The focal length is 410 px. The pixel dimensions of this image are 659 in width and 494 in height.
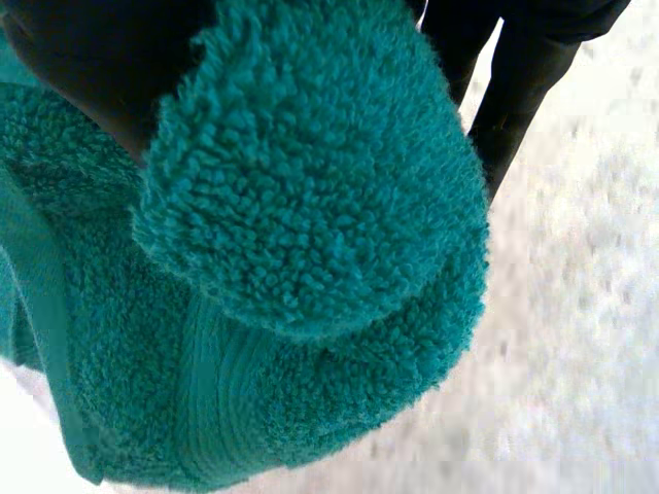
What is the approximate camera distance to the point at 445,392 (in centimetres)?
43.6

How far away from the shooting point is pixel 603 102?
1.777ft

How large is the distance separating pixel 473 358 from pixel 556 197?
230 mm

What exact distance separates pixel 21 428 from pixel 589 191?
2.234ft

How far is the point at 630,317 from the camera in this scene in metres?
0.456

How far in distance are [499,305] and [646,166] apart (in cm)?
27.4

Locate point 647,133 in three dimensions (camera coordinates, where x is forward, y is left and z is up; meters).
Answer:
(0.527, -0.421, 0.145)

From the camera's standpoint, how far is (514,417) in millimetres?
427

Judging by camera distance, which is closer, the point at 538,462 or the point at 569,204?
the point at 538,462

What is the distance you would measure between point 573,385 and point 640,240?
0.653ft

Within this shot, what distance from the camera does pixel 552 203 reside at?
0.499 m

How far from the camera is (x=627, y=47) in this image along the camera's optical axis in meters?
0.567

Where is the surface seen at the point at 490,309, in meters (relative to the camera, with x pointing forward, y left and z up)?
(0.461, -0.188, -0.075)

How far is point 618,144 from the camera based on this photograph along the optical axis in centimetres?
52.2

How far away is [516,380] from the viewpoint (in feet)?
1.438

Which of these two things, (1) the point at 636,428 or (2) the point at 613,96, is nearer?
(1) the point at 636,428

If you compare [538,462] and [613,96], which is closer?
[538,462]
